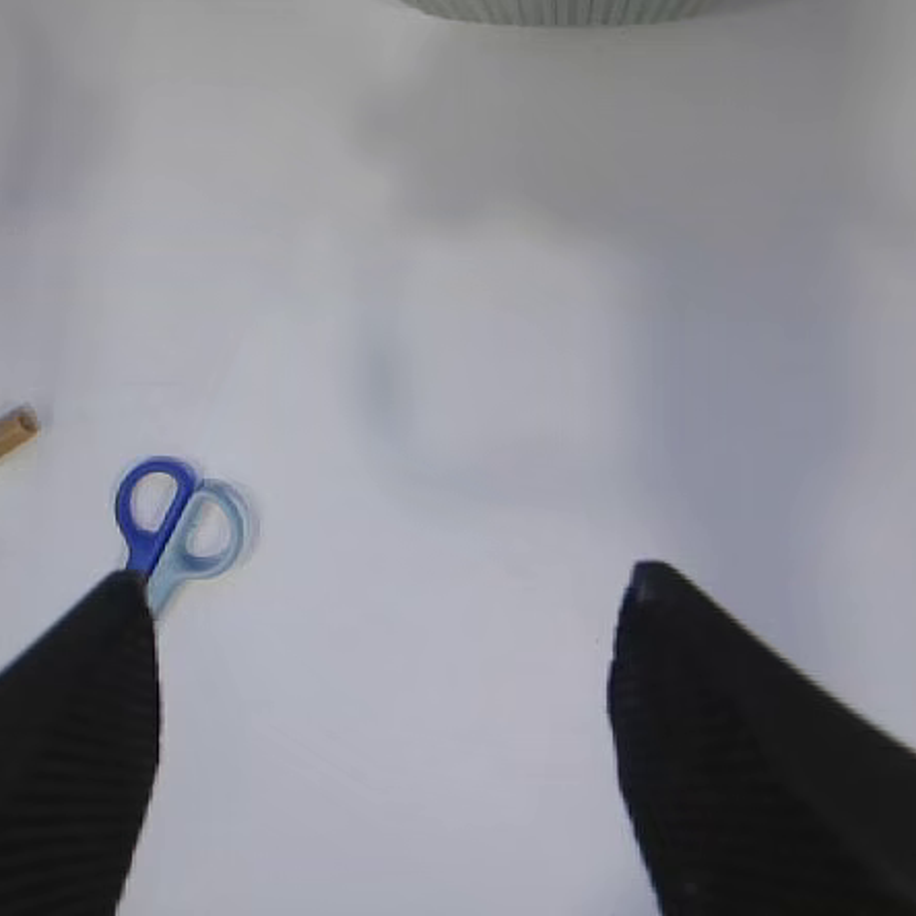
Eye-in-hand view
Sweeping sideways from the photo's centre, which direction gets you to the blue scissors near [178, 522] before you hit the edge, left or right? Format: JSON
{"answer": "left"}
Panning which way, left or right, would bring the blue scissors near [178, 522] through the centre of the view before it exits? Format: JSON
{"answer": "left"}
